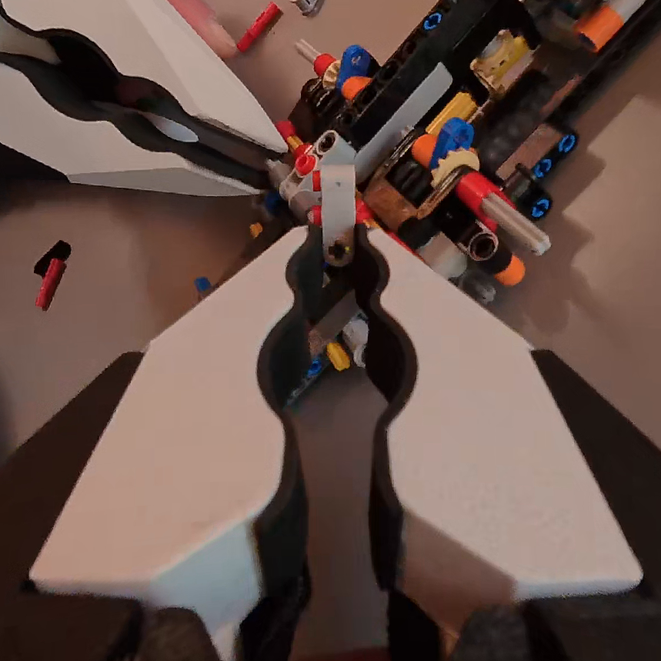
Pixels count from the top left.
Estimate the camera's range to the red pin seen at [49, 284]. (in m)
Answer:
The camera is 0.293 m from the red pin seen at [49, 284].
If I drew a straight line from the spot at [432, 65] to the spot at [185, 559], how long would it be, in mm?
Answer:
About 135 mm, straight-line.
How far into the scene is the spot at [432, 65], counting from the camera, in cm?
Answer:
Around 15.5 cm.
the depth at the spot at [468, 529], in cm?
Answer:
Its depth is about 7.0 cm.
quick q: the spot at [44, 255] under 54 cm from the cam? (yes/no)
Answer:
Yes
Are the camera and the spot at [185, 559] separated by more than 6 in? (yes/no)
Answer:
No
